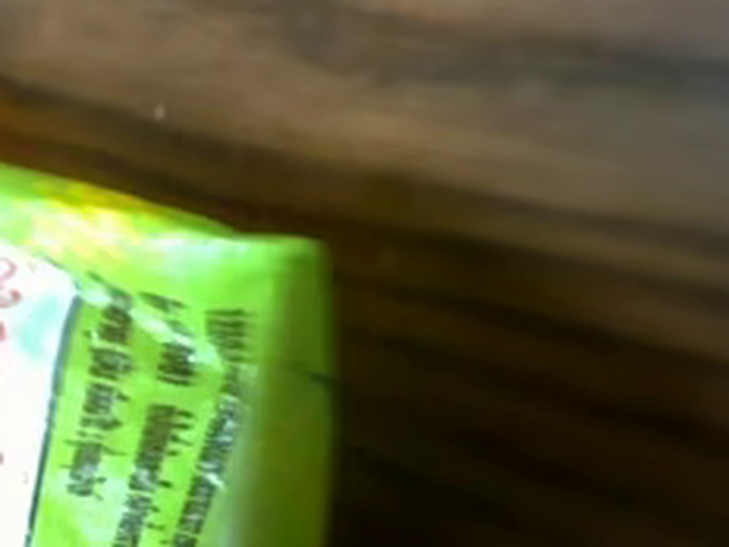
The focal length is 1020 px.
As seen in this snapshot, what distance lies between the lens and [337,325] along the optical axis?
0.278ft

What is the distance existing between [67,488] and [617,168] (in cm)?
6.0

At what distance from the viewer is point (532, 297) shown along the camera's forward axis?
0.074 meters

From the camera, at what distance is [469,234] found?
2.96 inches

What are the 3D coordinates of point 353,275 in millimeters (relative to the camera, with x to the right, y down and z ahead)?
(-1, 0, 82)

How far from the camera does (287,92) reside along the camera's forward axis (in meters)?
0.079

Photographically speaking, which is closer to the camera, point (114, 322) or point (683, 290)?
point (683, 290)

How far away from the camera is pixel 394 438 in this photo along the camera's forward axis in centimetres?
8.6

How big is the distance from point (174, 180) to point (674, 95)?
43 millimetres

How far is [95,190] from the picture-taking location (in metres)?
0.090

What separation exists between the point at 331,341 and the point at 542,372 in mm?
16

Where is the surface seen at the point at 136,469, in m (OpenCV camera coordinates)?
(-0.021, 0.018, 0.092)

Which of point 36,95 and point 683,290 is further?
point 36,95

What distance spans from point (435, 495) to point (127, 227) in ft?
0.112

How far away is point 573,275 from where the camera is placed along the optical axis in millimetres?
72

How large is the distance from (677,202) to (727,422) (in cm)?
1.5

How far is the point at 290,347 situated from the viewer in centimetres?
7.9

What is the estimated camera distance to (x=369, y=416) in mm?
86

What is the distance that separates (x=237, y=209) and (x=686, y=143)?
0.121 feet

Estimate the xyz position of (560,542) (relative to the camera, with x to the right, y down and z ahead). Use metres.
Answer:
(0.015, 0.021, 0.080)
